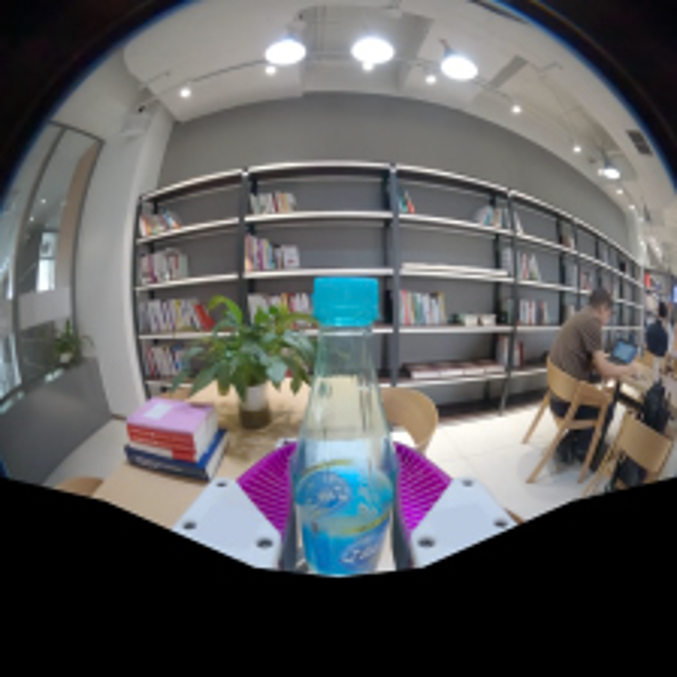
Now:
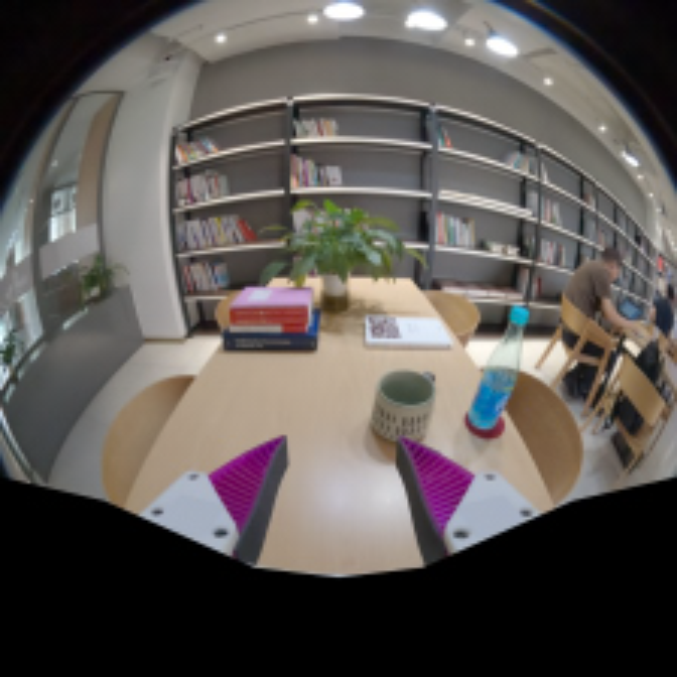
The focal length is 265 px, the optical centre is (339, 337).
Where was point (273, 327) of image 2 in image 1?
[164, 451]
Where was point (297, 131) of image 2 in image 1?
[253, 207]
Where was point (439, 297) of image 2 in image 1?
[394, 395]
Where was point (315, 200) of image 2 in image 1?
[273, 285]
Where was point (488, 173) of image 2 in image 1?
[457, 237]
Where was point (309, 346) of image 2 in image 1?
[199, 475]
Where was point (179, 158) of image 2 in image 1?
[143, 231]
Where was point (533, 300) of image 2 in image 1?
[516, 369]
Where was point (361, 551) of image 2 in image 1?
out of view
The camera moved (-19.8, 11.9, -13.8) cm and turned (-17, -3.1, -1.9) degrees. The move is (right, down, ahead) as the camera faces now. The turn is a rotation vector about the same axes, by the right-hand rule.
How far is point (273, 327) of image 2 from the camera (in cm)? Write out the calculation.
Match in image 1: (164, 451)
Lens distortion: too large to triangulate
Depth ≈ 65.0 cm
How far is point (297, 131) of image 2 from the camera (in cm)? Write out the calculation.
Match in image 1: (253, 207)
Lens distortion: too large to triangulate
Depth ≈ 155.8 cm
